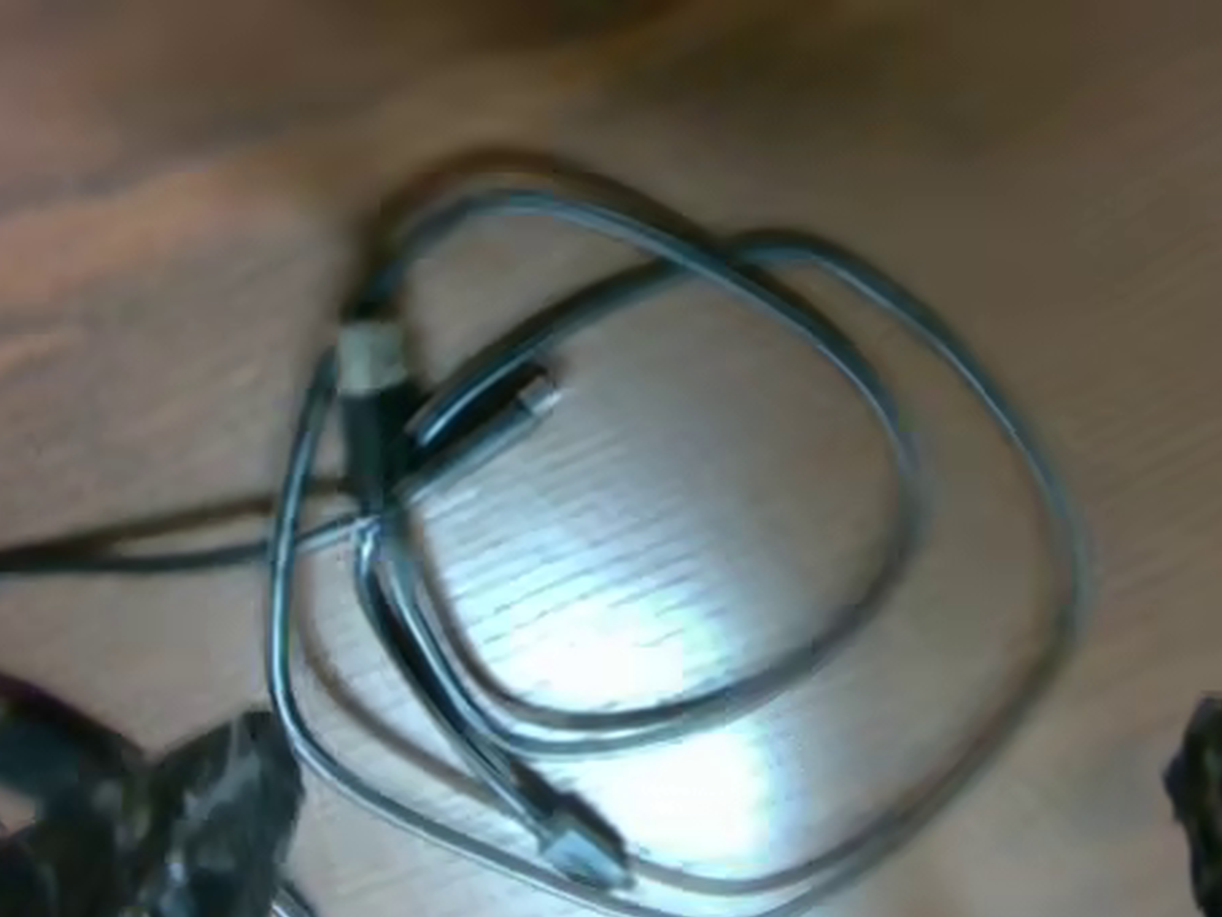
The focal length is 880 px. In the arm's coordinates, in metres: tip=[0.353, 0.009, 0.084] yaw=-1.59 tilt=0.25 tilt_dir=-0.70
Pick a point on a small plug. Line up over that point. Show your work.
Small plug: at (495, 430)
Spot straight below the gripper: (646, 535)
Gap right in the image ≈ -0.030 m
Gap up in the image ≈ 0.023 m
Image right, in the arm's axes = (cos(yaw), sin(yaw)) = (cos(-1.59), sin(-1.59)) = (-0.019, -1.000)
Image up, in the arm's axes = (-sin(yaw), cos(yaw)) = (1.000, -0.019)
Move = gap right × image right + gap up × image up = -0.030 × (-0.019, -1.000) + 0.023 × (1.000, -0.019) = (0.024, 0.030) m
New position = tip + move = (0.353, 0.009) + (0.024, 0.030) = (0.377, 0.039) m
Length of the move = √(0.024² + 0.030²) = 0.038 m
Lined up before moving (within 0.02 m)? 0.038 ≥ 0.02, so no
